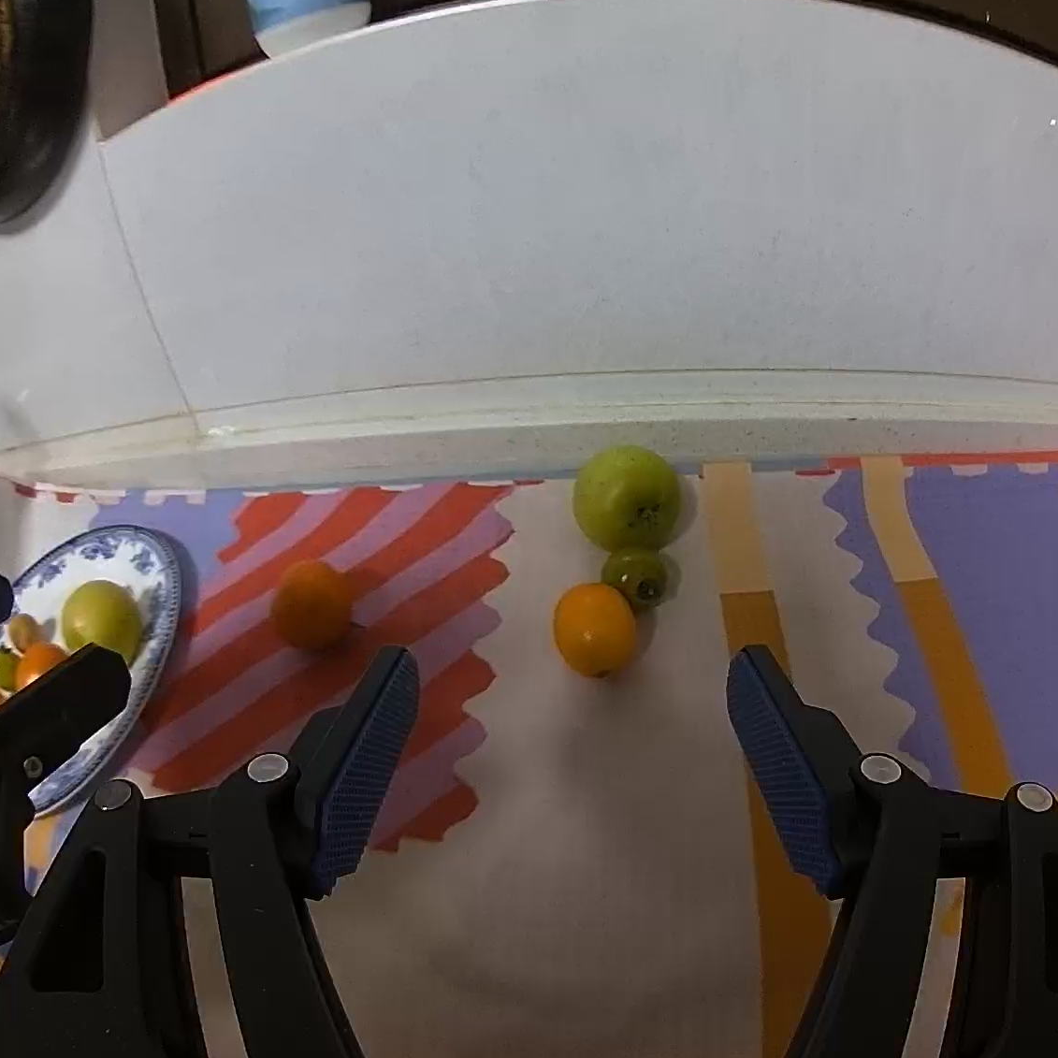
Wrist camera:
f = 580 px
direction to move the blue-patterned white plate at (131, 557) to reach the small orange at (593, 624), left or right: right
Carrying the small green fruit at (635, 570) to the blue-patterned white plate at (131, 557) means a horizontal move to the left in the frame.
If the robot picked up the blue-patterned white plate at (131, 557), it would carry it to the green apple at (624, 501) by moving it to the right in the frame.
